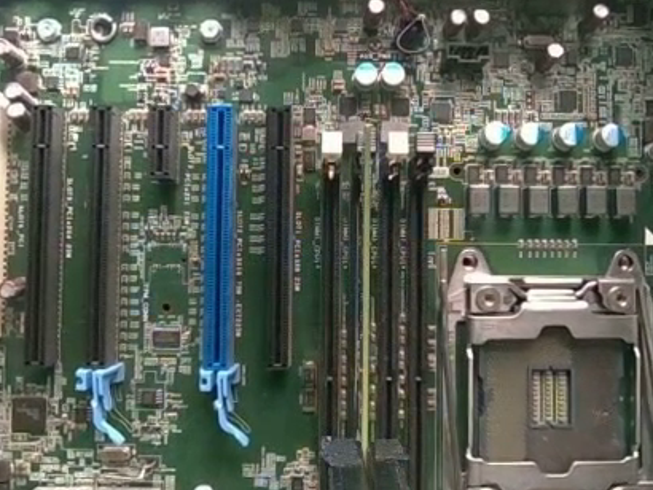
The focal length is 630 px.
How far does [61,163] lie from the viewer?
0.22 meters

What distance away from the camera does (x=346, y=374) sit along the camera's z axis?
22.2 cm

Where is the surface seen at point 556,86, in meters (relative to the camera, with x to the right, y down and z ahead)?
(0.084, -0.058, 0.225)

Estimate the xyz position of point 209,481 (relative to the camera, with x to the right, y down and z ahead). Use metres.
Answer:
(-0.041, 0.083, 0.223)

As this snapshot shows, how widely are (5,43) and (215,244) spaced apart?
10.0 centimetres

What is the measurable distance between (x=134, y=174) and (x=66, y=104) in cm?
3.6

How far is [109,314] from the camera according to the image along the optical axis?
22.0cm

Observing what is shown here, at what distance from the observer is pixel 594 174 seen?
0.737 ft

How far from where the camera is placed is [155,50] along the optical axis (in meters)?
0.23

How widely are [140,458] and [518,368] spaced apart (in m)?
0.14

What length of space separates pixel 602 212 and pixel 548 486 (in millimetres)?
97

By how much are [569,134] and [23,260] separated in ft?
0.65

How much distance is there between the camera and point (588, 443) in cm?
22.1

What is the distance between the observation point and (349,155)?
0.22m

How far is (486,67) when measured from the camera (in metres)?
0.23

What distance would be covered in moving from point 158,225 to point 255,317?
4.8 cm

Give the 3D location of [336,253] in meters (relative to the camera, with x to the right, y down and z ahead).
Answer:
(0.004, 0.003, 0.223)

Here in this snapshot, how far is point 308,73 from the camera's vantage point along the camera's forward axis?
225 millimetres
